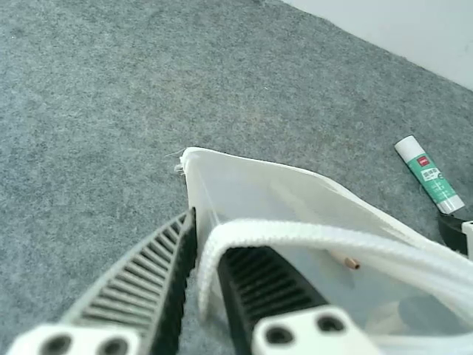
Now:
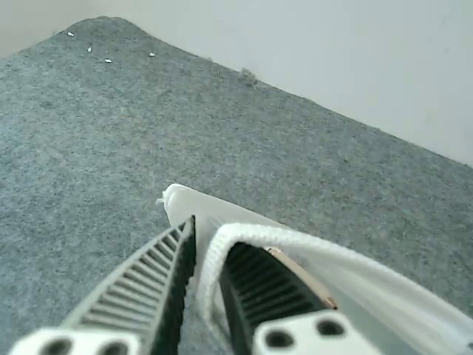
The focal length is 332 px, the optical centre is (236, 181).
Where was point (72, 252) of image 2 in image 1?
[61, 212]
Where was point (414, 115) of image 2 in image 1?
[447, 41]
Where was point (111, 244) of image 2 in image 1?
[103, 202]
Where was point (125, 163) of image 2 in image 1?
[113, 105]
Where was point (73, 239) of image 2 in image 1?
[61, 198]
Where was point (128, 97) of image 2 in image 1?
[113, 19]
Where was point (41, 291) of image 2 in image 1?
[31, 255]
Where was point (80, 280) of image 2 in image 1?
[72, 243]
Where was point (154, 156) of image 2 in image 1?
[146, 96]
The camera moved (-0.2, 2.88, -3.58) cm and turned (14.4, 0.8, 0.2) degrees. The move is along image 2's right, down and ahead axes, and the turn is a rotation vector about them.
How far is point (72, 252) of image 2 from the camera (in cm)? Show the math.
Same point in image 1: (61, 212)
Lens distortion: small
Without the rotation = (61, 212) rotated by (-14.4, -0.8, -0.2) degrees = (45, 301)
Shift in y = 301 - 252 = 49 px
Pixels from centre = 301 - 181 = 120 px
Depth = (focal length · move down - pixels from centre · move ahead) / shift = (332 · 2.88 - 120 · (-3.58)) / 49 = (956.16 - (-429.6)) / 49 = 1385.76 / 49 = 28.3 cm
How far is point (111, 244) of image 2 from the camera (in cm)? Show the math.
Same point in image 1: (103, 202)
Lens distortion: small
Without the rotation = (103, 202) rotated by (-14.4, -0.8, -0.2) degrees = (91, 290)
Shift in y = 290 - 244 = 46 px
Pixels from centre = 290 - 181 = 109 px
Depth = (focal length · move down - pixels from centre · move ahead) / shift = (332 · 2.88 - 109 · (-3.58)) / 46 = (956.16 - (-390.22)) / 46 = 1346.38 / 46 = 29.3 cm
